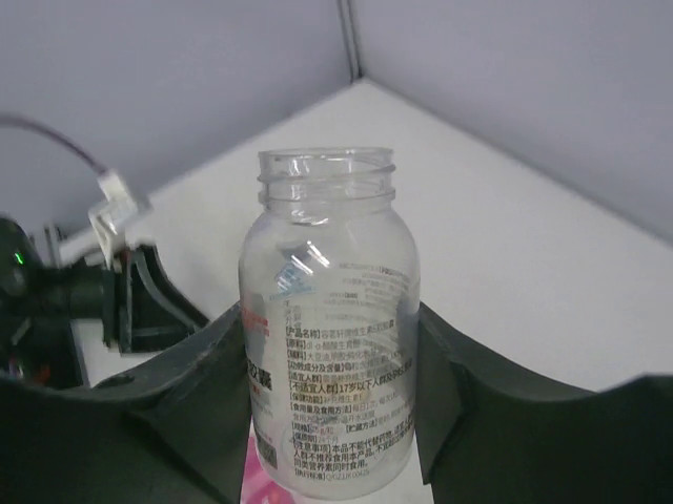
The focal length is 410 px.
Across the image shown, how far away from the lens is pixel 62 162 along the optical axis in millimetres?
742

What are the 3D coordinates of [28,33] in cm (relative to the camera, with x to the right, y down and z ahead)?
(-47.1, -33.8, 61.9)

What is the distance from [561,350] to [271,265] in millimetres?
456

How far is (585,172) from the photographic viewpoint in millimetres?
587

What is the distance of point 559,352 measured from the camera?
0.452m

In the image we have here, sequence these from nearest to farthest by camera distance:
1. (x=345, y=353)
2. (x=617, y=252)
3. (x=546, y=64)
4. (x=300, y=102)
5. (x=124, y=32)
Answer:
(x=345, y=353) → (x=617, y=252) → (x=546, y=64) → (x=124, y=32) → (x=300, y=102)

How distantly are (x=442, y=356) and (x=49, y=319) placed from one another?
42.8 cm

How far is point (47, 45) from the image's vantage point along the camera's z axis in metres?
0.638

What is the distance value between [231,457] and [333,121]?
31.85 inches

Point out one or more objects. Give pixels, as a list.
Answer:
- uncapped clear bottle [328, 315]

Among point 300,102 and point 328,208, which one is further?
point 300,102

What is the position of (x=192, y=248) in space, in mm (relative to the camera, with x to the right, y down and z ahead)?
(-244, -11, 685)

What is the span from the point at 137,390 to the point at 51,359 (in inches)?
24.68

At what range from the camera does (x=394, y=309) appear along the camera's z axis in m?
0.103

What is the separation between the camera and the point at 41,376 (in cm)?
55.5

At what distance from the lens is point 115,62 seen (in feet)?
2.299

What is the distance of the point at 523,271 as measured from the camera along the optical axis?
1.729 feet

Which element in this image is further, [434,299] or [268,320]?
[434,299]
